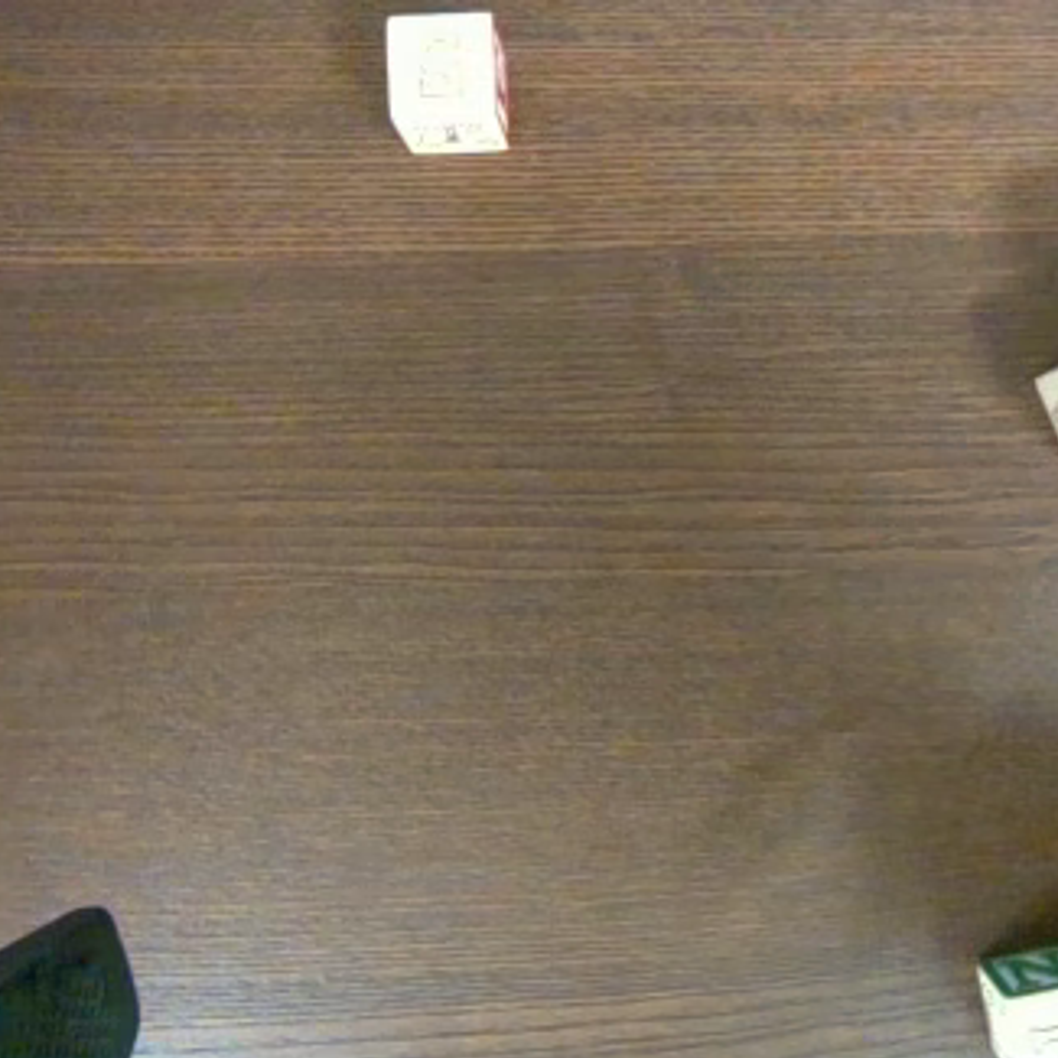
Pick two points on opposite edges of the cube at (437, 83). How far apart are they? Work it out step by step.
Actual size ≈ 3.4 cm
Edge pixels: (389, 83), (506, 83)
Size in pixels = 506 - 389 = 117 px
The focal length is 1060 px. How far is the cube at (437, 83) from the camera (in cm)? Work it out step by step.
Distance = focal length * actual size / size in pixels = 1060 * 3.4 / 117 = 30.8 cm
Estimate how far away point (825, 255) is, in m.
0.333
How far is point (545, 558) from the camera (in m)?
0.338
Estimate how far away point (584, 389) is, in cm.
33.5
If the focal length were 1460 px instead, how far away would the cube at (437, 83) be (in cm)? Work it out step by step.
Distance = focal length * actual size / size in pixels = 1460 * 3.4 / 117 = 42.4 cm
